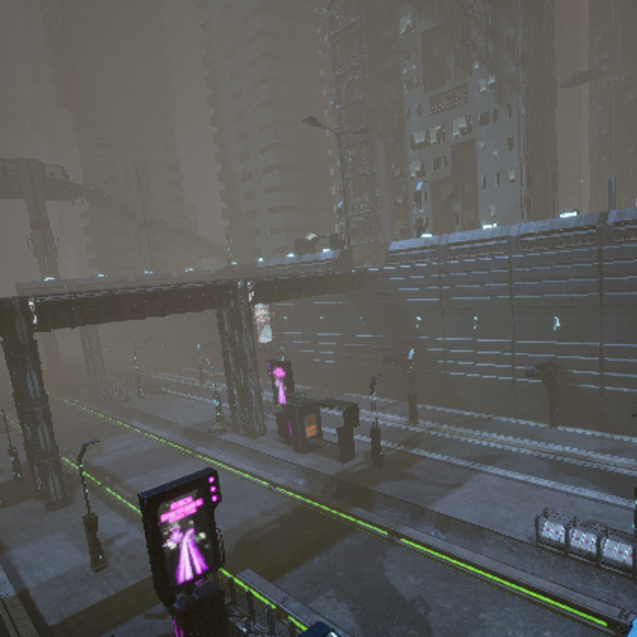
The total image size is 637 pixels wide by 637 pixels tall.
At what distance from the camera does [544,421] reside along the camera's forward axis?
33013mm

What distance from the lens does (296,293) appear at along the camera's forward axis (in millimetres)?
39180

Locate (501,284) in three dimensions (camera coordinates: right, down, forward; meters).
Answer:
(13.29, -2.35, 33.98)

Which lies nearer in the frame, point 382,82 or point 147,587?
point 147,587

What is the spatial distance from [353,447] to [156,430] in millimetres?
21027

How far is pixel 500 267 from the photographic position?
1335 inches

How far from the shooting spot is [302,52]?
77.1m

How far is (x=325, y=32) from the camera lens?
63487mm

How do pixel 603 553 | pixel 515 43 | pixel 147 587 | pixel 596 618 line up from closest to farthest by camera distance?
pixel 596 618 → pixel 603 553 → pixel 147 587 → pixel 515 43

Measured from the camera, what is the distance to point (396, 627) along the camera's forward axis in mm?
16625

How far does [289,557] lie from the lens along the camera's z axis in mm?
22037

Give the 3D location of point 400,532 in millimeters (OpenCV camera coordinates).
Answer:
(3909, 10046, 21643)

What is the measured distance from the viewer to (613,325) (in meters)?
28.8

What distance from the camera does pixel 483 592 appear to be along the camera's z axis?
58.3 feet

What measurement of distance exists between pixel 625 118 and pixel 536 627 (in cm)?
6670

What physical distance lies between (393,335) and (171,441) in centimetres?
2071

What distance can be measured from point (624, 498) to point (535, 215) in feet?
122

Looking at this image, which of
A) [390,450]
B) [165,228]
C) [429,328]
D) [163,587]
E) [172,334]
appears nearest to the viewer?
[163,587]

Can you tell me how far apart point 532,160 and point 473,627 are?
44.1 meters

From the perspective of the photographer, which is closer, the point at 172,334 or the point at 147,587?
the point at 147,587

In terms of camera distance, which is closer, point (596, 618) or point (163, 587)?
point (163, 587)

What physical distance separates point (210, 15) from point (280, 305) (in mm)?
54708

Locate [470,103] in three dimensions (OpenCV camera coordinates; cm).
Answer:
(1556, -2153, 4955)
